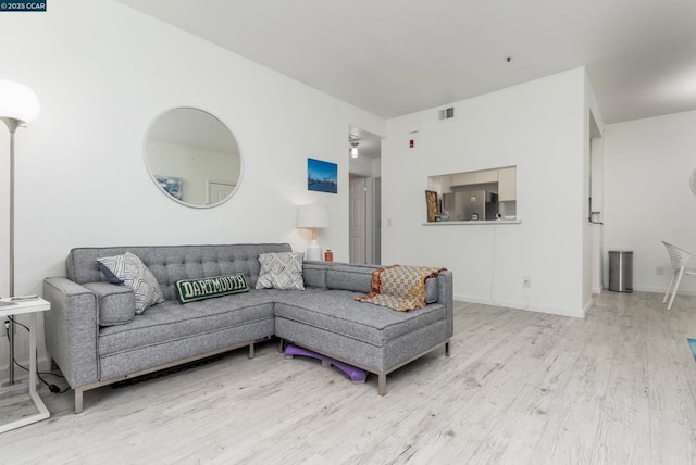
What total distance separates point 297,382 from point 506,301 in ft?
9.86

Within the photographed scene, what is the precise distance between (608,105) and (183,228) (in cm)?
553

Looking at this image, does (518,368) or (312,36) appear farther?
(312,36)

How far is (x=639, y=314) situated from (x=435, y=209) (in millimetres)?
2549

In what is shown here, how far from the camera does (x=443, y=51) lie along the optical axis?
3.26m

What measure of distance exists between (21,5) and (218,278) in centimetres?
214

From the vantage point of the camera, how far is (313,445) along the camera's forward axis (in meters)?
1.47

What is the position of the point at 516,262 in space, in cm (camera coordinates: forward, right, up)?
(405, 198, -35)

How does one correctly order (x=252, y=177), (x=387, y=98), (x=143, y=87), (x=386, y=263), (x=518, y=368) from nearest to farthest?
(x=518, y=368)
(x=143, y=87)
(x=252, y=177)
(x=387, y=98)
(x=386, y=263)

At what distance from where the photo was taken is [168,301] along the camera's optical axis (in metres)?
2.46

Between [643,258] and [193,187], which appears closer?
[193,187]

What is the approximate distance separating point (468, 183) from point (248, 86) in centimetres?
355

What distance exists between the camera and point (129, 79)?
263 centimetres

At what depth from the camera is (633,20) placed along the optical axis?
2.76m

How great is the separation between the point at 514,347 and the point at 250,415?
205cm

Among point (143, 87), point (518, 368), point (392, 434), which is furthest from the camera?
point (143, 87)

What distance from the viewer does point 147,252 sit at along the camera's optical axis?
2498 millimetres

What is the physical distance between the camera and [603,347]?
2.69 metres

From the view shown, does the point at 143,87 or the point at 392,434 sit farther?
the point at 143,87

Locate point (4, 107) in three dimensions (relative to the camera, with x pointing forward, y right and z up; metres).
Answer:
(1.85, -1.84, 0.67)

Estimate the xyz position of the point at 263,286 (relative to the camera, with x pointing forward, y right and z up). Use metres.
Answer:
(2.95, -0.72, -0.46)

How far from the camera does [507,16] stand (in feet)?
8.94

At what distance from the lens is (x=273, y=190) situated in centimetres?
367
